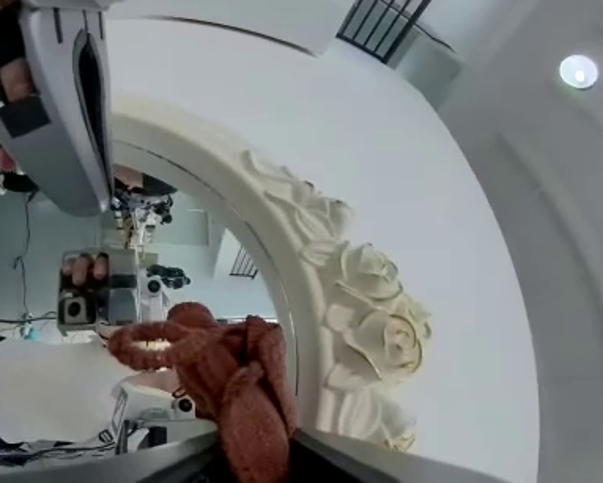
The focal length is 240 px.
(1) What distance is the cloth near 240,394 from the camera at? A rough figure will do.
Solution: 7cm.
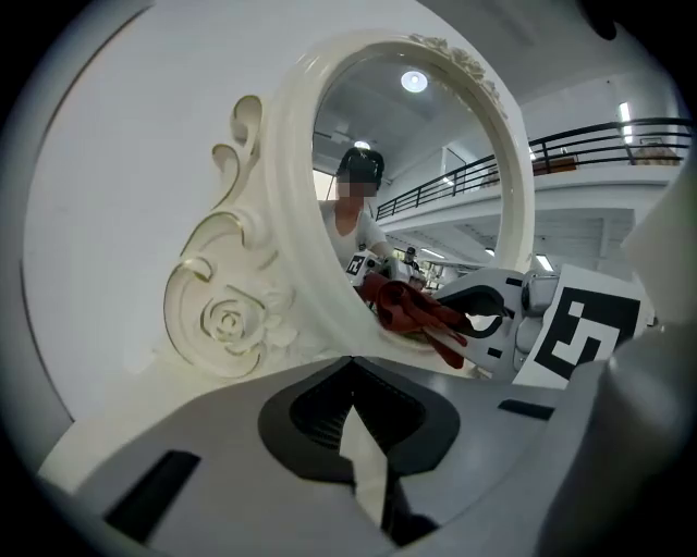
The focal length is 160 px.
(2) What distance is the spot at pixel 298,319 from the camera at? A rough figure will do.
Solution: 17cm.
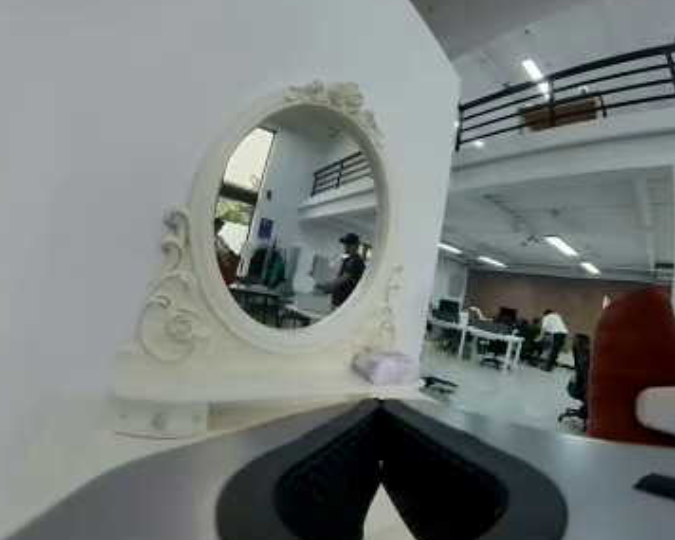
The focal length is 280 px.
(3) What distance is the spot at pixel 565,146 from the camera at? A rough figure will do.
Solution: 195cm.
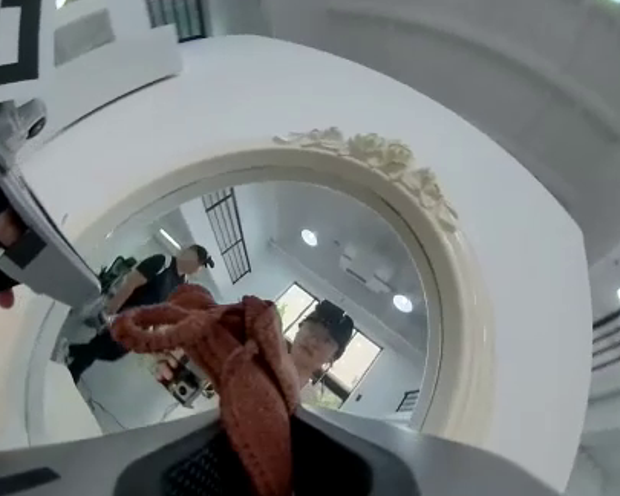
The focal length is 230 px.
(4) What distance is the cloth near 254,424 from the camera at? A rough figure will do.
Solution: 7cm.
